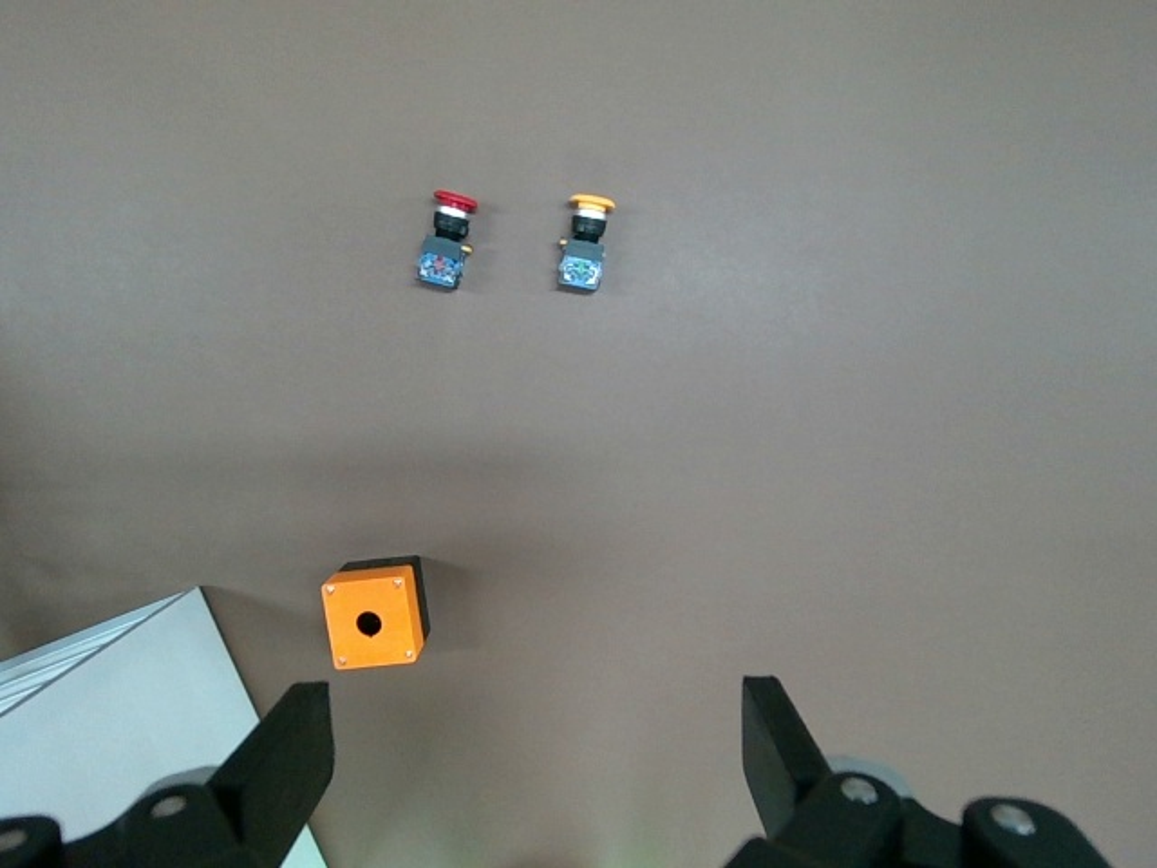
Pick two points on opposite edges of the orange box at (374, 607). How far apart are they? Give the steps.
True size ≈ 8.9 cm
Opposite edges: (370, 562), (380, 664)
Apparent size = √((380 - 370)² + (664 - 562)²) = 102 px
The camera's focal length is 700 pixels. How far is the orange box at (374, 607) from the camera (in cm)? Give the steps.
Depth = focal length × true size / apparent size = 700 × 8.9 / 102 = 61.1 cm
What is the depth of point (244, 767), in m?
0.116
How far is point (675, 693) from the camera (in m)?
0.672
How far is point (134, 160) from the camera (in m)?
0.598
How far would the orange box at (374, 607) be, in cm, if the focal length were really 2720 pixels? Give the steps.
Depth = focal length × true size / apparent size = 2720 × 8.9 / 102 = 237.3 cm
